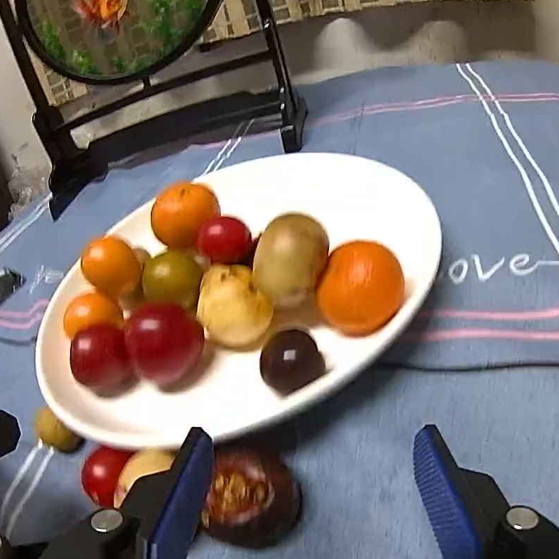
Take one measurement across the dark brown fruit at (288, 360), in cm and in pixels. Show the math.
Real size ≈ 2.7 cm
Opposite edges: (261, 375), (316, 346)
Size in the image = √((316 - 261)² + (375 - 346)²) = 62 px
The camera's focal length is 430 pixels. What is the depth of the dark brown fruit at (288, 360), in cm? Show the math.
Distance from the camera = focal length × real size / size in the image = 430 × 2.7 / 62 = 18.7 cm
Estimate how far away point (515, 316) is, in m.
0.193
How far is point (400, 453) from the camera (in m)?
0.161
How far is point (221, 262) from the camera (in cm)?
23.7
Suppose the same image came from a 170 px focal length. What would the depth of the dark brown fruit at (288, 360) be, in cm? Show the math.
Distance from the camera = focal length × real size / size in the image = 170 × 2.7 / 62 = 7.4 cm
